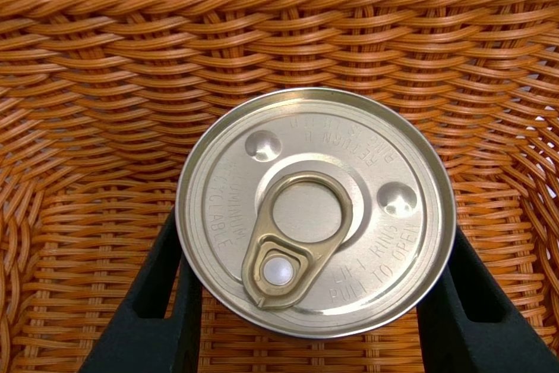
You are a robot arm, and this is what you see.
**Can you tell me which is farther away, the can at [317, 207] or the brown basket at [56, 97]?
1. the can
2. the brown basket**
2

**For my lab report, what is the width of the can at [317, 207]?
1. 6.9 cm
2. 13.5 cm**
1

